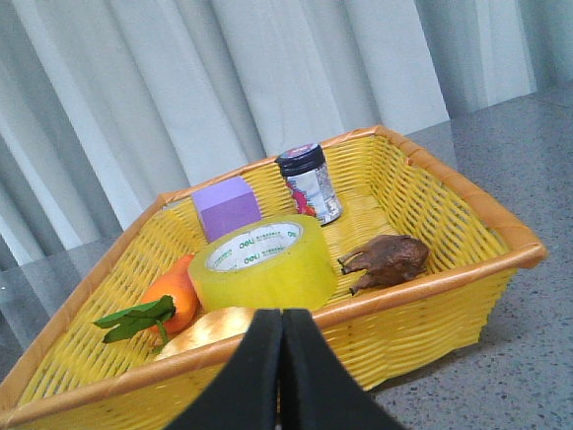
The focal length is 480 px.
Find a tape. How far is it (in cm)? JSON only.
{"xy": [270, 263], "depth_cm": 33.8}
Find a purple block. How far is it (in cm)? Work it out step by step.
Position in the image: (227, 206)
Edge pixels: (199, 217), (253, 196)
Span in pixels = √((253 − 199)² + (217 − 196)²) = 58 px
True span ≈ 5.8 cm
Depth = focal length × true span / span in pixels = 480 × 5.8 / 58 = 48.0 cm
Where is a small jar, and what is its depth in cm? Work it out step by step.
Position in the image: (304, 165)
Edge pixels: (295, 148), (328, 222)
Span in pixels = √((328 − 295)² + (222 − 148)²) = 81 px
True span ≈ 8.1 cm
Depth = focal length × true span / span in pixels = 480 × 8.1 / 81 = 48.0 cm
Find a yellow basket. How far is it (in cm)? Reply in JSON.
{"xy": [89, 392], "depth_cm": 23.0}
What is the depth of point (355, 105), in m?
0.751
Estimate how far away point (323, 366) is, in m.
0.085
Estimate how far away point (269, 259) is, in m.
0.344
